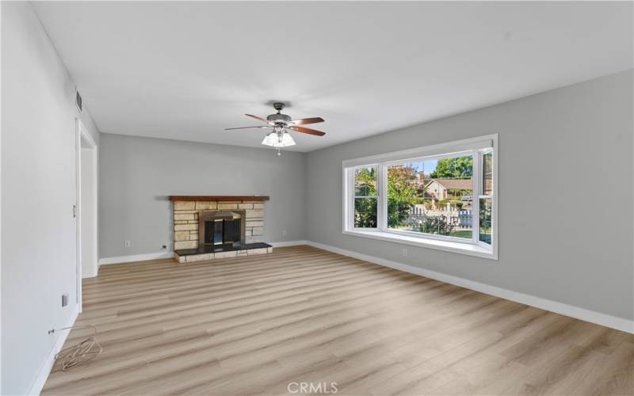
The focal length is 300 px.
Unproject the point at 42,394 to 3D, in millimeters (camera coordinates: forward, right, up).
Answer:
(1893, -1734, -1244)

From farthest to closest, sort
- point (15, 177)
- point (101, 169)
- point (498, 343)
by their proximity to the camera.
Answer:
point (101, 169) > point (498, 343) > point (15, 177)

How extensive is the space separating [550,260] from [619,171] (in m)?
1.08

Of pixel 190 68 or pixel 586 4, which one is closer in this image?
pixel 586 4

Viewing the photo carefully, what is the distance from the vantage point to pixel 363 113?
163 inches

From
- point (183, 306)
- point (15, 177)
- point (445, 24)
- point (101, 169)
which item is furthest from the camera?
point (101, 169)

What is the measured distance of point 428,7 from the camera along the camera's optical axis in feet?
6.10

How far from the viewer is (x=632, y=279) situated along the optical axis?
275 cm

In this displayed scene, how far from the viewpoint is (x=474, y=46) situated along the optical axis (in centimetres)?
234

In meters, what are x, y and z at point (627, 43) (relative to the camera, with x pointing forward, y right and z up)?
(2.31, 2.39, 1.19)

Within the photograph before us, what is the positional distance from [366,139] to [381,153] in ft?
1.70

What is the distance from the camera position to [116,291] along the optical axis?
155 inches

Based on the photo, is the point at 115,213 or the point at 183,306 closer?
the point at 183,306

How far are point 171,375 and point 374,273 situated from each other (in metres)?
3.37

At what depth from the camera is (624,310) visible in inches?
110

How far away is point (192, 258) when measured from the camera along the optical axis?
5734 mm

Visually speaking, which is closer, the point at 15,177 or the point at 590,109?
the point at 15,177

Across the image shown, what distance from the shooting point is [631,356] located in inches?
93.8

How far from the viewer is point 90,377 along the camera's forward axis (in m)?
2.07

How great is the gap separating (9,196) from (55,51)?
59.5 inches

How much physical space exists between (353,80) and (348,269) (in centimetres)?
321

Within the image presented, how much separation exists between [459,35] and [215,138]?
15.7 feet

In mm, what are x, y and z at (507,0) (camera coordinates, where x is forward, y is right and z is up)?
(1810, 1151, 1194)
